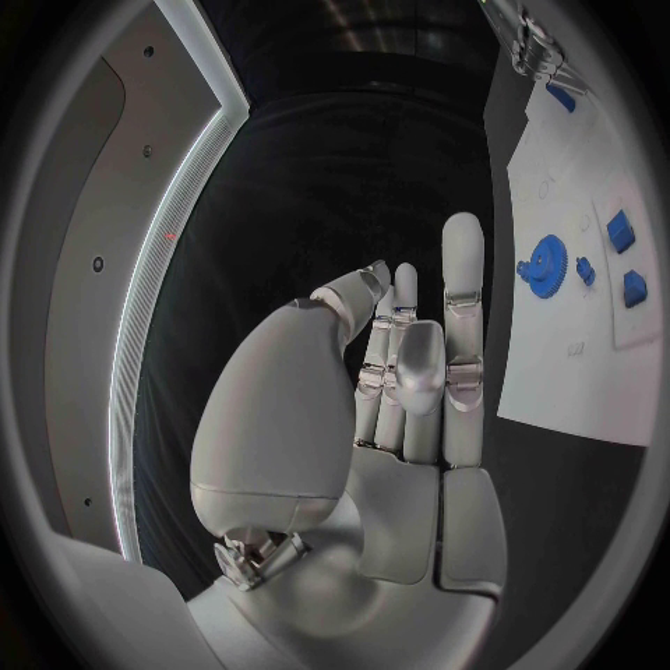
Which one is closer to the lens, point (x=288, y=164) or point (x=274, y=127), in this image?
point (x=288, y=164)
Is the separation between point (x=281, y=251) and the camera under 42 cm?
no
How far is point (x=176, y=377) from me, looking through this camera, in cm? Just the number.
78.7
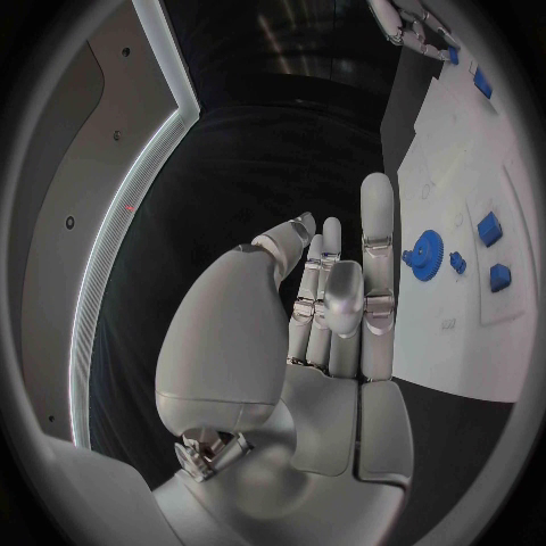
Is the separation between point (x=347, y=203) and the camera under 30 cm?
no
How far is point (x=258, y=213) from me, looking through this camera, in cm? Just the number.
66.6
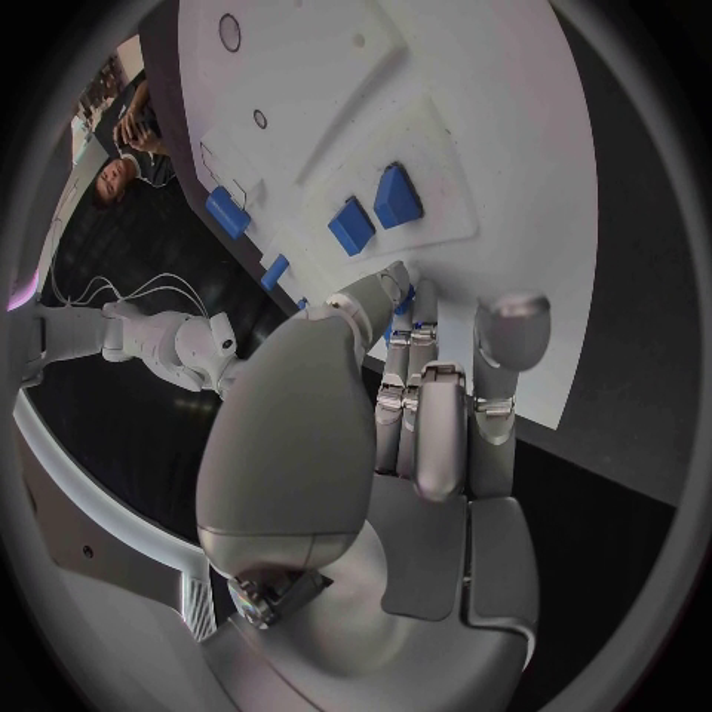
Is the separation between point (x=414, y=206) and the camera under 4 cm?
no
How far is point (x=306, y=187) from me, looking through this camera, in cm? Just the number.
12.7
